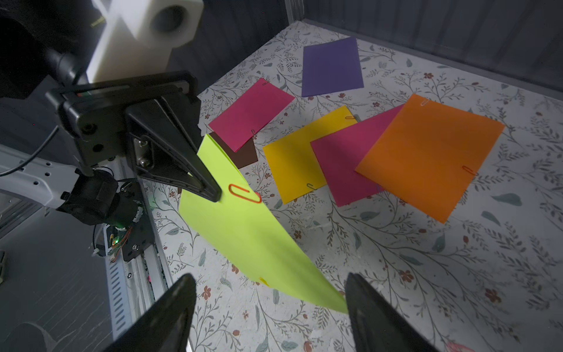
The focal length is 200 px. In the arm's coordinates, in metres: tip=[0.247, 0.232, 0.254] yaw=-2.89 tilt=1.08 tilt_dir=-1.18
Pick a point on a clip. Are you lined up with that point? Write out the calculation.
Clip: at (247, 191)
Where the gripper would land if lowered vertically: (316, 306)
Gap right in the picture ≈ -0.018 m
Gap up in the picture ≈ 0.051 m
Picture right, in the arm's axes = (cos(yaw), sin(yaw)) = (cos(-2.89), sin(-2.89)) = (-0.969, -0.249)
Picture up, in the arm's axes = (-sin(yaw), cos(yaw)) = (0.249, -0.969)
Move = gap right × picture right + gap up × picture up = -0.018 × (-0.969, -0.249) + 0.051 × (0.249, -0.969) = (0.030, -0.045) m
New position = tip + move = (0.247, 0.232) + (0.030, -0.045) = (0.277, 0.187) m
Length of the move = √(0.030² + (-0.045)²) = 0.054 m
Lined up (within 0.02 m)? 0.054 ≥ 0.02, so no
